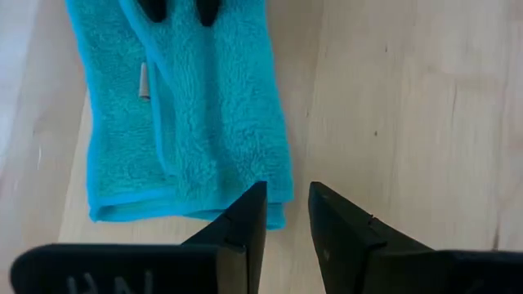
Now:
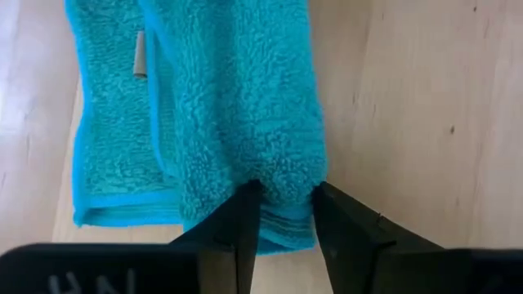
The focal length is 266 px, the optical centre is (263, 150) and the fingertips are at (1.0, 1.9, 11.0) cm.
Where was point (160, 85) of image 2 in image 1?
[161, 104]
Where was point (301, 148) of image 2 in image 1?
[271, 140]
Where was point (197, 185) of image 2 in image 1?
[190, 174]
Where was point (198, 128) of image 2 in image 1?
[192, 131]
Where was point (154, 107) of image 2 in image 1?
[157, 120]
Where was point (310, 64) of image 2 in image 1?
[273, 82]
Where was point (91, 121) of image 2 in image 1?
[101, 135]
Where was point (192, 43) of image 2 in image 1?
[187, 71]
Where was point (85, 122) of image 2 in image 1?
[96, 136]
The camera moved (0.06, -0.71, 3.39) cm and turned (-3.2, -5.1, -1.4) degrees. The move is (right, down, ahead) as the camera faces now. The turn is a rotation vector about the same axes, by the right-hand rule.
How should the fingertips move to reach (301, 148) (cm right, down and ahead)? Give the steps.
Match in image 1: (271, 140)
Lens distortion: small, but there's too little parallax to triangulate reliably
Estimated depth ≈ 9.8 cm
Right of the camera = (x - centre x) · depth / focal length = (301 - 263) · 9.8 / 266 = 1.4 cm
Down from the camera = (y - centre y) · depth / focal length = (148 - 150) · 9.8 / 266 = -0.1 cm
Offset = (right, down, depth) - fingertips = (1.4, -0.1, 9.8) - (1.0, 1.9, 11.0) = (0.4, -2.0, -1.2) cm
Between the fingers? no
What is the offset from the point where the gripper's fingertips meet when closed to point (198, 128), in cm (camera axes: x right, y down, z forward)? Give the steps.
Match in image 1: (192, 131)
Lens distortion: small
Without the rotation = (192, 131) rotated by (3.2, 5.1, 1.4) degrees = (217, 115)
Parallax in x = 217 - 198 = 19 px
Pixels from centre = 217 - 263 = -46 px
Depth = (focal length · move right - pixels from centre · move ahead) / parallax = (266 · 0.06 - (-46) · 3.39) / 19 = (15.96 - (-155.94)) / 19 = 171.9 / 19 = 9.0 cm
Right of the camera = (x - centre x) · depth / focal length = (198 - 263) · 9.0 / 266 = -2.2 cm
Down from the camera = (y - centre y) · depth / focal length = (128 - 150) · 9.0 / 266 = -0.7 cm
Offset = (right, down, depth) - fingertips = (-2.2, -0.7, 9.0) - (1.0, 1.9, 11.0) = (-3.2, -2.6, -2.0) cm
Between the fingers? no
